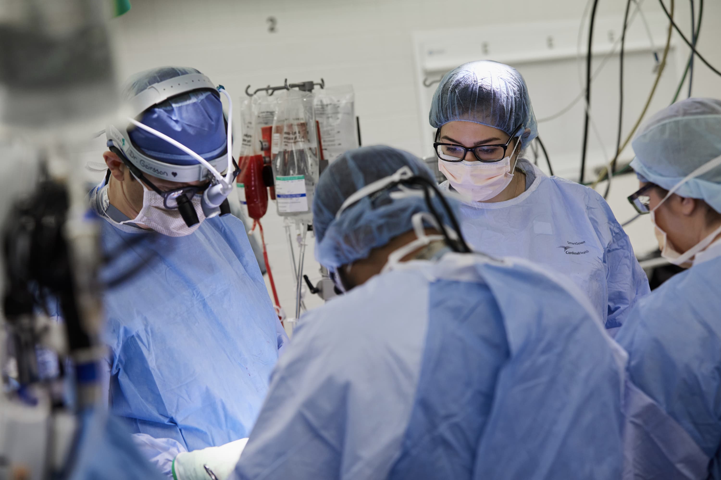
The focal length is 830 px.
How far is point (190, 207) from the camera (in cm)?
146.0
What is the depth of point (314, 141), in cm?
183.2
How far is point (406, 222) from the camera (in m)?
1.171
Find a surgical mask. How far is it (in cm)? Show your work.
Position in the image: (164, 215)
Opposite edges: (108, 217), (202, 222)
Size in the image = √((202 − 108)² + (222 − 217)²) = 94 px
Actual size ≈ 16.7 cm
Distance from the camera = focal length × actual size ÷ size in the image = 830 × 16.7 ÷ 94 = 147.5 cm
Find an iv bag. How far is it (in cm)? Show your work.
Position in the image: (295, 156)
Opposite edges: (295, 91), (295, 215)
Size in the image = 215 − 91 = 124 px
Actual size ≈ 27.1 cm
Distance from the camera = focal length × actual size ÷ size in the image = 830 × 27.1 ÷ 124 = 181.4 cm
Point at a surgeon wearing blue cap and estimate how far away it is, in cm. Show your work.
Position in the image: (526, 192)
Opposite edges: (440, 84), (626, 315)
Size in the image = √((626 − 440)² + (315 − 84)²) = 297 px
Actual size ≈ 59.6 cm
Distance from the camera = focal length × actual size ÷ size in the image = 830 × 59.6 ÷ 297 = 166.6 cm
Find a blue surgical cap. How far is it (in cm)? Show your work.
Position in the image: (369, 209)
Opposite edges: (316, 253), (415, 157)
Size in the image = √((415 − 316)² + (253 − 157)²) = 138 px
Actual size ≈ 20.2 cm
Distance from the camera = focal length × actual size ÷ size in the image = 830 × 20.2 ÷ 138 = 121.5 cm
